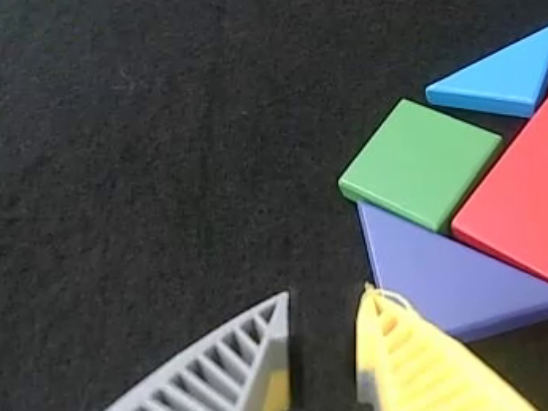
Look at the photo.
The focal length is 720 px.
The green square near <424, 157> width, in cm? approximately 3.4 cm
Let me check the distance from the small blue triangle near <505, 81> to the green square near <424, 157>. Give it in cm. approximately 3.7 cm
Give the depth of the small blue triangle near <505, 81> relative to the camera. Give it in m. approximately 0.218 m
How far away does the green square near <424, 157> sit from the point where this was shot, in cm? approximately 20.7 cm
